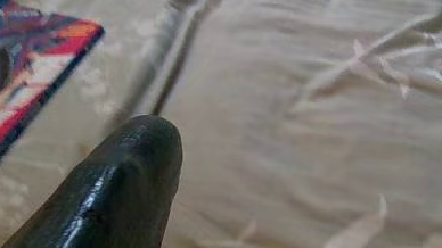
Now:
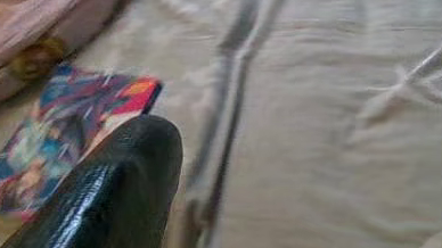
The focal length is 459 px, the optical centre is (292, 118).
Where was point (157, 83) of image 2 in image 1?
[98, 29]
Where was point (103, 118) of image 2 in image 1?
[30, 57]
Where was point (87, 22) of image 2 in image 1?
out of view
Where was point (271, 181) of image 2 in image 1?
[201, 142]
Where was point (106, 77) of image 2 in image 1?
[43, 16]
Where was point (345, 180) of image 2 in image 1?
[280, 150]
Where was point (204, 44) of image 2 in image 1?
out of view
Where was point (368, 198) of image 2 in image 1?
[300, 171]
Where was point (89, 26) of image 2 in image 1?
out of view
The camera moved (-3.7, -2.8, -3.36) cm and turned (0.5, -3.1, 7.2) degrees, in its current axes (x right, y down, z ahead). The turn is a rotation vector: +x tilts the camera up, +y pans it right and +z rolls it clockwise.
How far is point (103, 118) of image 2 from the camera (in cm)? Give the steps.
Same point in image 1: (30, 57)
Lens distortion: small
Without the rotation = (30, 57) rotated by (-0.5, 3.1, -7.2) degrees = (57, 94)
Parallax in x = 57 − 103 = -46 px
Pixels from centre = 57 − 292 = -235 px
Depth = (focal length × move right − pixels from centre × move ahead) ÷ parallax = (459 × (-3.7) − (-235) × (-3.36)) ÷ (-46) = (-1698.3 − 789.6) ÷ (-46) = -2487.9 ÷ (-46) = 54.1 cm
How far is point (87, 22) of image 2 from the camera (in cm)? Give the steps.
Same point in image 1: out of view, so can't triangulate
Depth ≈ 64.5 cm
